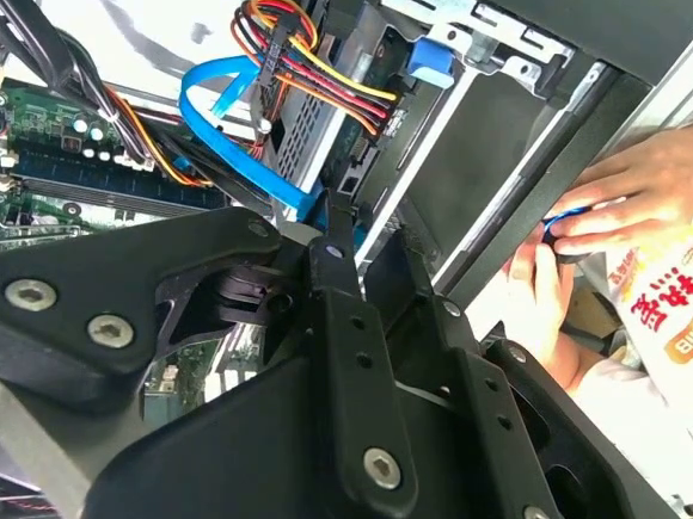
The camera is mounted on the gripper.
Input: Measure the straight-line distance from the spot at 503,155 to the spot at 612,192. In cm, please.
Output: 25.4 cm
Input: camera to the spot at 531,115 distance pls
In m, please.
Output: 0.208 m
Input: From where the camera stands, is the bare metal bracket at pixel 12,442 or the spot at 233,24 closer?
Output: the bare metal bracket at pixel 12,442
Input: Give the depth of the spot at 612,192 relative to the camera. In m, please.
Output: 0.421 m
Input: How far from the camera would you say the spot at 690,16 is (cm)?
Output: 16.7 cm
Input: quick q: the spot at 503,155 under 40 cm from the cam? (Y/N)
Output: Y
